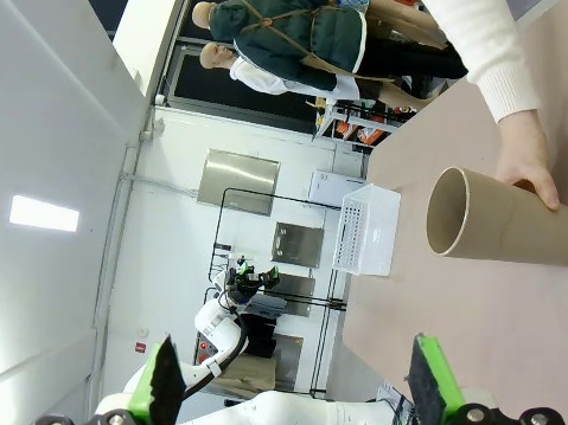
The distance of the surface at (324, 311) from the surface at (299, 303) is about 0.27 metres.
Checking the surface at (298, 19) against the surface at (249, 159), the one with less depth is the surface at (298, 19).
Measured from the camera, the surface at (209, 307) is 1.25 metres away.
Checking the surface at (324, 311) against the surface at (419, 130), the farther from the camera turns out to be the surface at (324, 311).
